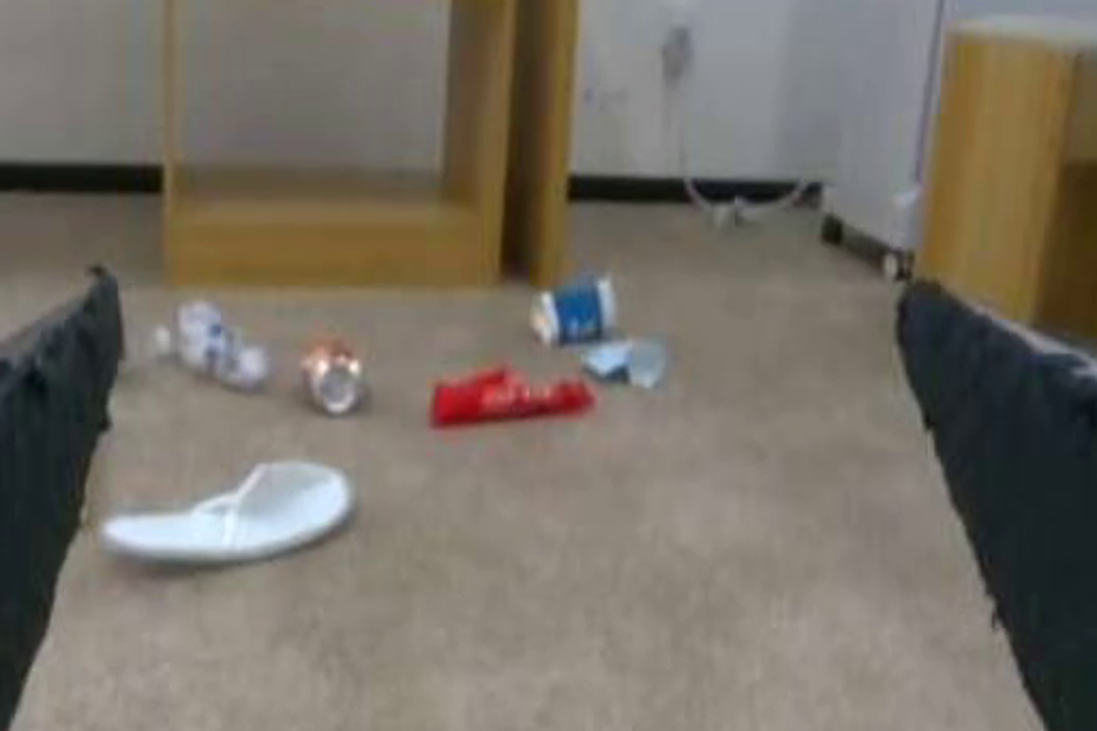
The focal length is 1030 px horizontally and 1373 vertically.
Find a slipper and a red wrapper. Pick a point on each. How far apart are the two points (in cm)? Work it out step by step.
Slipper: pixel (288, 504), depth ~ 104.9 cm
Red wrapper: pixel (502, 393), depth ~ 131.5 cm
Offset across the image ~ 25.1 cm
Depth offset = 131.5 - 104.9 = 26.6 cm
Straight-line distance = sqrt(offset across the image**2 + depth offset**2) = sqrt(25.1**2 + 26.6**2) = 36.6 cm
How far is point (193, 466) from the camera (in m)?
1.162
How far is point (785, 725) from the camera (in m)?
0.852
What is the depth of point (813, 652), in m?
0.943
